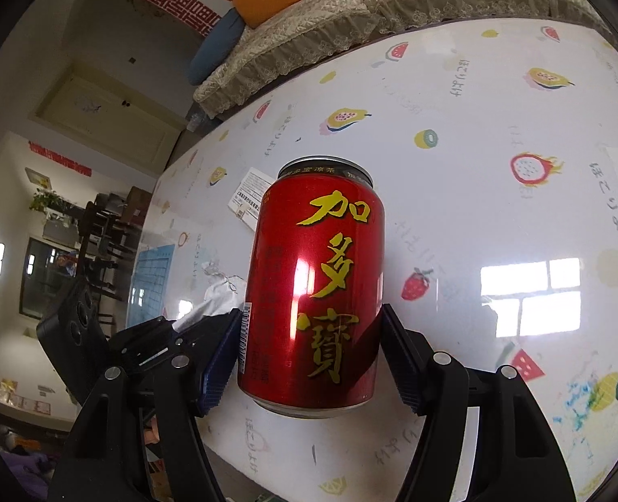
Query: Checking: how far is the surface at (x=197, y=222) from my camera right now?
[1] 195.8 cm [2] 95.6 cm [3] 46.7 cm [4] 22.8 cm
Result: 3
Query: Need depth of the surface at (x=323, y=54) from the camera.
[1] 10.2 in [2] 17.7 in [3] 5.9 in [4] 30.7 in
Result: 4
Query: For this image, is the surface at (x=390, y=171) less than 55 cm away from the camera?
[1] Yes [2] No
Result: 1
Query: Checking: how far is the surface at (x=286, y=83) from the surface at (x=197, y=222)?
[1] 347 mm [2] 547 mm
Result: 1
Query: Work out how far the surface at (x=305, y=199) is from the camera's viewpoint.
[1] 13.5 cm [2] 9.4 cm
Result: 2
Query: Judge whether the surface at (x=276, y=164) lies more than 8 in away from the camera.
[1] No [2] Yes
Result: 2
